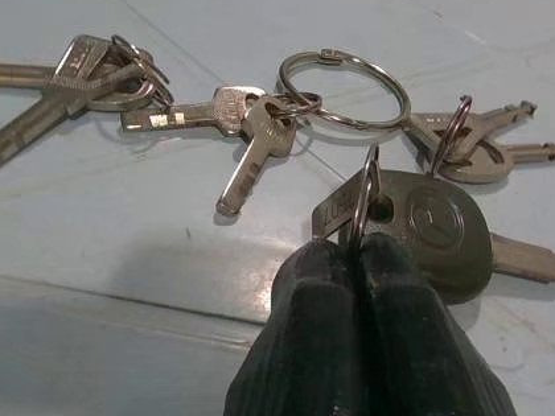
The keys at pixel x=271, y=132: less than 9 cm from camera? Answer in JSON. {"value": false}
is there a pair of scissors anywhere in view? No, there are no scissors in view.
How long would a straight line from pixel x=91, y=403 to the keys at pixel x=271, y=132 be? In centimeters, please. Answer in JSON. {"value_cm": 7.9}
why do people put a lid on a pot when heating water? A lid traps heat and steam, so the water boils sooner.
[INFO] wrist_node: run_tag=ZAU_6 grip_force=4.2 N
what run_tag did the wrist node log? run_tag is ZAU_6
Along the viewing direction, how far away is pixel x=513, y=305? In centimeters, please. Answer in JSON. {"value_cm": 11.7}
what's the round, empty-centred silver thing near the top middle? It's a metal split ring for holding keys.
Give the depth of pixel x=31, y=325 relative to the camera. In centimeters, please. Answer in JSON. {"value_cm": 9.9}
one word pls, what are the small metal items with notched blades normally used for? Unlocking
